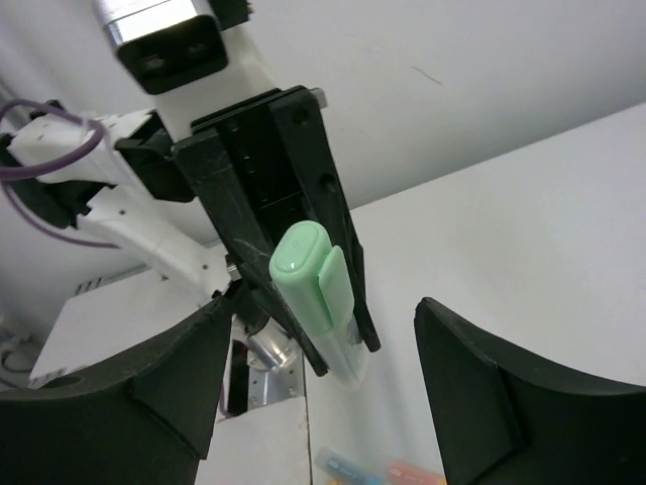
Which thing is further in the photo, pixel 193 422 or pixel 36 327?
pixel 36 327

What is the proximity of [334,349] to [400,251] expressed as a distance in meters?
0.534

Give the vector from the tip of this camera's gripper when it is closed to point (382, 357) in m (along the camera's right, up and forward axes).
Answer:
(0.078, -0.134, 0.408)

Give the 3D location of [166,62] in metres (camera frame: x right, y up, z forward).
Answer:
(-0.067, 0.075, 0.162)

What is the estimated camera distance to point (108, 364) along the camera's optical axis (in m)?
0.086

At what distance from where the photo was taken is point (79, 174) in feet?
1.270

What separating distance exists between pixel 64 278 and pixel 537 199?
1073 millimetres

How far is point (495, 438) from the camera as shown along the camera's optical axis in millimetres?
80

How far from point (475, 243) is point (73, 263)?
91.5cm

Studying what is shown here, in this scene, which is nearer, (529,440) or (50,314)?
(529,440)

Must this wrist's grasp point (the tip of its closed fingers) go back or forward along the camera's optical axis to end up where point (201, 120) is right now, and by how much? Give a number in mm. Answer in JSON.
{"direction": "forward", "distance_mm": 42}

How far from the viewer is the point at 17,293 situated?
1009 mm

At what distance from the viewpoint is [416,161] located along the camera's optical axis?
33.54 inches

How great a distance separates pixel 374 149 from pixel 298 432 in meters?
0.557

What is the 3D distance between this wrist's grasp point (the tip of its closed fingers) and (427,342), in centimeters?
4.0

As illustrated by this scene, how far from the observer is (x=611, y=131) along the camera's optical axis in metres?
0.689

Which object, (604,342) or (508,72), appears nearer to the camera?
(604,342)

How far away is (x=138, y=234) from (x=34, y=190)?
0.377 feet

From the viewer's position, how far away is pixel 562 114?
2.652 ft

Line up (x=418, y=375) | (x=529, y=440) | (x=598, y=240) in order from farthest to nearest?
(x=598, y=240) > (x=418, y=375) > (x=529, y=440)

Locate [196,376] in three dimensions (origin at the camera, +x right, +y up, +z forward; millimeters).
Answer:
(-36, -36, 107)

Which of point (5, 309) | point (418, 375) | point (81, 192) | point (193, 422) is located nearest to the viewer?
point (193, 422)

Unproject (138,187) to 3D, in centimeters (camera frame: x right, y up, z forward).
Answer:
(-16.5, 5.0, 34.4)

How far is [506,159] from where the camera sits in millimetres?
740

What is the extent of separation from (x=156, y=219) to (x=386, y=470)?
1.344 feet

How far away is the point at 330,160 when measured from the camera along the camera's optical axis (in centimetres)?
19.1

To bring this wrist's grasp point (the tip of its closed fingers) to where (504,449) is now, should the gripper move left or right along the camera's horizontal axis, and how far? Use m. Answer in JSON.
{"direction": "right", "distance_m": 0.036}
